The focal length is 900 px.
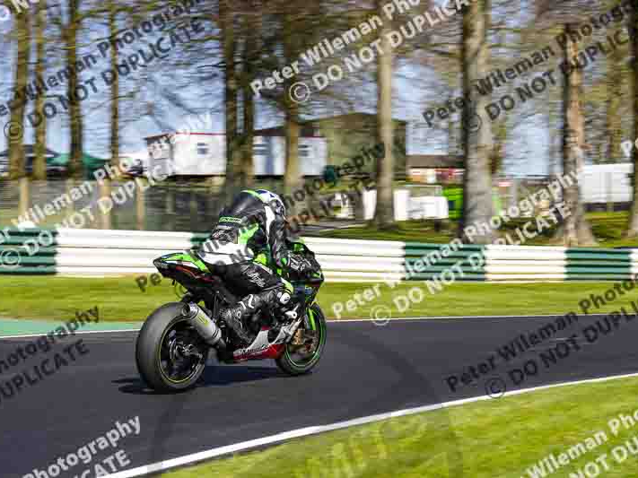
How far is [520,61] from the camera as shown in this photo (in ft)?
89.2

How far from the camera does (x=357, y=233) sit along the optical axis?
98.3 ft

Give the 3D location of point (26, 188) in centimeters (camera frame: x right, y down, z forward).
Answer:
(-783, -135, 2394)

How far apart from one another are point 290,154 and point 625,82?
1449 cm

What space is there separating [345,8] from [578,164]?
9059 mm

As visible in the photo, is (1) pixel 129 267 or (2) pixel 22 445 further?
(1) pixel 129 267

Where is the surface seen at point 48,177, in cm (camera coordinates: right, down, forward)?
(-1192, -273, 3951)

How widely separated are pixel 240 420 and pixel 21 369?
275 cm

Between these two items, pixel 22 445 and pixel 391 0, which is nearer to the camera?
pixel 22 445

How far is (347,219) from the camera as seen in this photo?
40.4m

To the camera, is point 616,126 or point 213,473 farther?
point 616,126

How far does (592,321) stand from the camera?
569 inches

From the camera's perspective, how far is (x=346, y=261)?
18824 mm

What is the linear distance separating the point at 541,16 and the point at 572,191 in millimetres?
6009

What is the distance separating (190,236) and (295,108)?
19.6 feet

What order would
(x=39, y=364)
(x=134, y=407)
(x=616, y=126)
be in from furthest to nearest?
1. (x=616, y=126)
2. (x=39, y=364)
3. (x=134, y=407)

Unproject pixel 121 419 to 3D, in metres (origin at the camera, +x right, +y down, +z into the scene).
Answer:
(-1.42, 1.30, 6.45)

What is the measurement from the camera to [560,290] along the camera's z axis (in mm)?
20180

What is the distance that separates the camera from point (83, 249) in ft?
56.0

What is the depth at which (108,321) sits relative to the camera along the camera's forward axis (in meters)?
12.7

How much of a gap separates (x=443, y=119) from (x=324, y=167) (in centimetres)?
1308

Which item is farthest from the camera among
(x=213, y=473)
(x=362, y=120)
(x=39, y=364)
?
(x=362, y=120)

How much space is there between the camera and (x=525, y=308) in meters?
16.7
